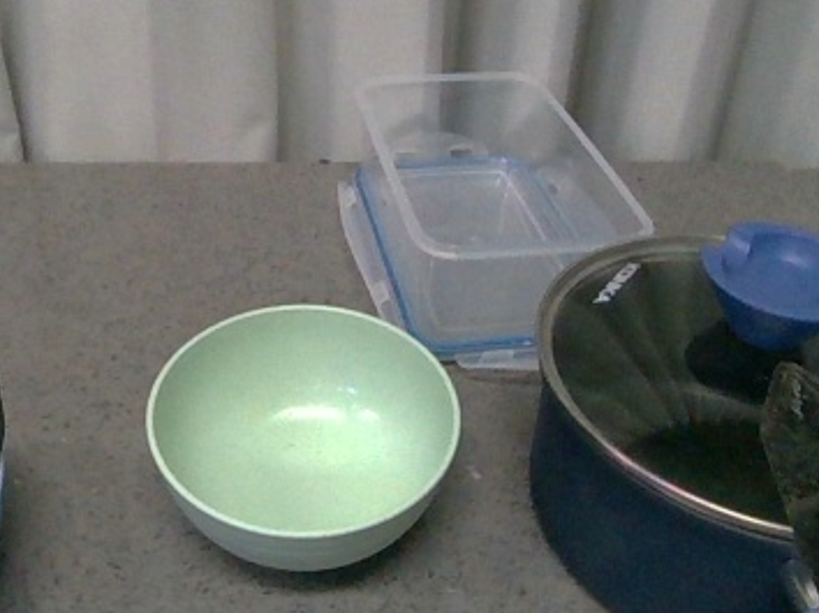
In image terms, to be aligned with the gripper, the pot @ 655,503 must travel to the left.
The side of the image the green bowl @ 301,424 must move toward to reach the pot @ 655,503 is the right.
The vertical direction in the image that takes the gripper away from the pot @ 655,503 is up.
